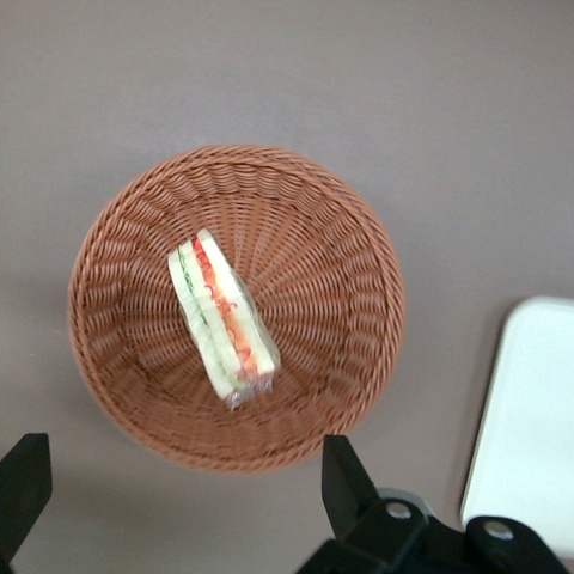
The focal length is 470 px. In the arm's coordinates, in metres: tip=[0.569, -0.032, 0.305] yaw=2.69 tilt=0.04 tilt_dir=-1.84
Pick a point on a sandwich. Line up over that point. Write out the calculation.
Sandwich: at (221, 318)
Where the gripper would land: (209, 328)
Gap right in the image ~ 0.010 m
Gap up in the image ~ 0.007 m
Image right, in the arm's axes = (cos(yaw), sin(yaw)) = (cos(2.69), sin(2.69)) = (-0.900, 0.436)
Image up, in the arm's axes = (-sin(yaw), cos(yaw)) = (-0.436, -0.900)
Move = gap right * image right + gap up * image up = 0.010 * (-0.900, 0.436) + 0.007 * (-0.436, -0.900) = (-0.012, -0.002) m
Target = tip + move = (0.569, -0.032) + (-0.012, -0.002) = (0.557, -0.034) m
Distance to move = sqrt((-0.012)**2 + (-0.002)**2) = 0.012 m
Lined up to begin with (within 0.02 m)? 0.012 < 0.02, so yes
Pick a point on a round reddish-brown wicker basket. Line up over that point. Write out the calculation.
Round reddish-brown wicker basket: at (114, 323)
Where the gripper would land: (209, 328)
Gap right in the image ~ -0.094 m
Gap up in the image ~ -0.011 m
Image right, in the arm's axes = (cos(yaw), sin(yaw)) = (cos(2.69), sin(2.69)) = (-0.900, 0.436)
Image up, in the arm's axes = (-sin(yaw), cos(yaw)) = (-0.436, -0.900)
Move = gap right * image right + gap up * image up = -0.094 * (-0.900, 0.436) + (-0.011) * (-0.436, -0.900) = (0.089, -0.031) m
Target = tip + move = (0.569, -0.032) + (0.089, -0.031) = (0.658, -0.063) m
Distance to move = sqrt(0.089**2 + (-0.031)**2) = 0.094 m
Lined up to begin with (within 0.02 m)? 0.094 >= 0.02, so no
